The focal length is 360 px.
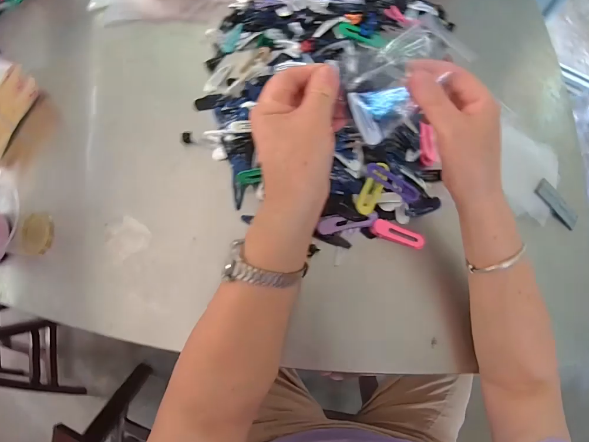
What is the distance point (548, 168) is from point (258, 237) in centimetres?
36.5

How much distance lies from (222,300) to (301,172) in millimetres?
110

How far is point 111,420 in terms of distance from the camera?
581 mm

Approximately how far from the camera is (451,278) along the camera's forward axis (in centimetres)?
38.9

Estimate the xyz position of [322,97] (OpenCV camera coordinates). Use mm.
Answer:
(20, -91, 253)

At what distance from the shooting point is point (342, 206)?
0.336 m

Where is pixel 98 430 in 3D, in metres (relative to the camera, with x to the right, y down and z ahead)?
(-0.416, 0.431, 0.573)

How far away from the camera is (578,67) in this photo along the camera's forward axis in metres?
1.577

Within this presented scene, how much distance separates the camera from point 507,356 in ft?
0.843

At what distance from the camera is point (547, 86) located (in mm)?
402

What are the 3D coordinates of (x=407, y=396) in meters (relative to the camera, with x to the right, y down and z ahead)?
(0.172, 0.273, 0.492)

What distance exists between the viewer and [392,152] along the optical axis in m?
0.361

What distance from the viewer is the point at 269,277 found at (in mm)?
264

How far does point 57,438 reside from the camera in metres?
0.521
